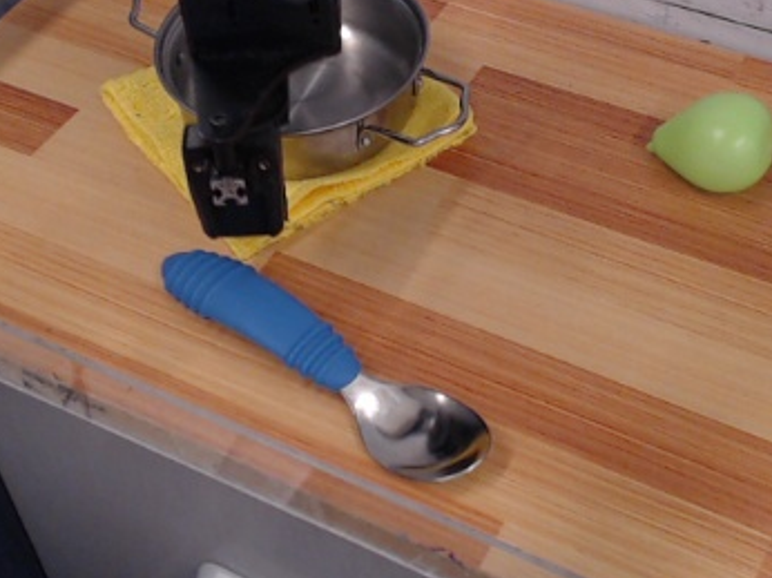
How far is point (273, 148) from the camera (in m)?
0.409
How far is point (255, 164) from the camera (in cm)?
41.1
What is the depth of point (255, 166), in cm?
41.2
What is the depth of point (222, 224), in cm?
44.1
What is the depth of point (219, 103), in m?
0.398
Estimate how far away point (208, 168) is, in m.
0.412
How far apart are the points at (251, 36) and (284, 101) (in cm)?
7.7
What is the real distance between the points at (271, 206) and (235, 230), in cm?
2.4
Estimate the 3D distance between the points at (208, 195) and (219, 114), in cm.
3.5
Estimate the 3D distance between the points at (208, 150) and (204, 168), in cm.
0.8
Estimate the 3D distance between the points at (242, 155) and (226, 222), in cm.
4.1
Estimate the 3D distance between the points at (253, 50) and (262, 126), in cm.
2.4
